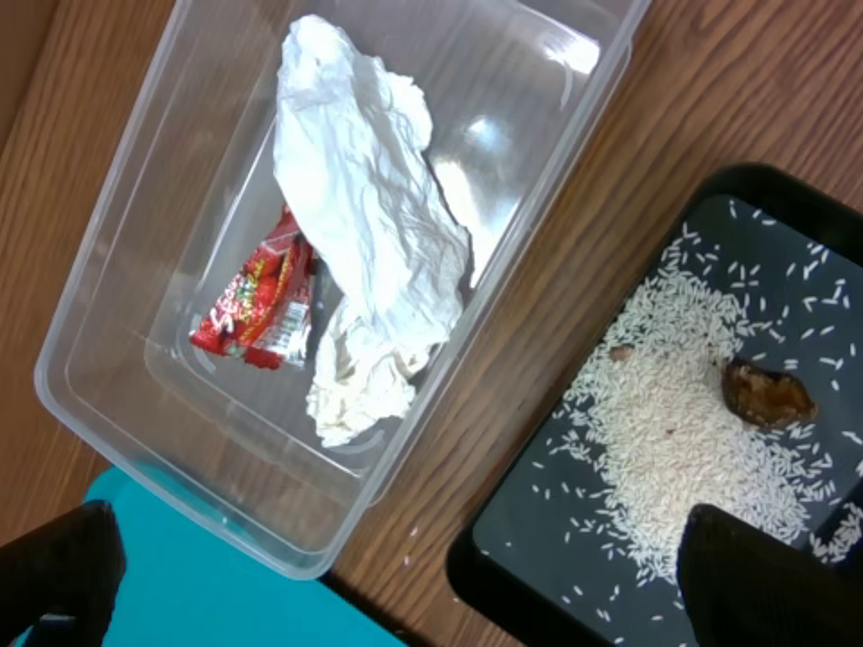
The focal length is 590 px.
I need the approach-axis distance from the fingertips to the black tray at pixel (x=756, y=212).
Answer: 22.5 cm
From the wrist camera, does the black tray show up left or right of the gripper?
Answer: right
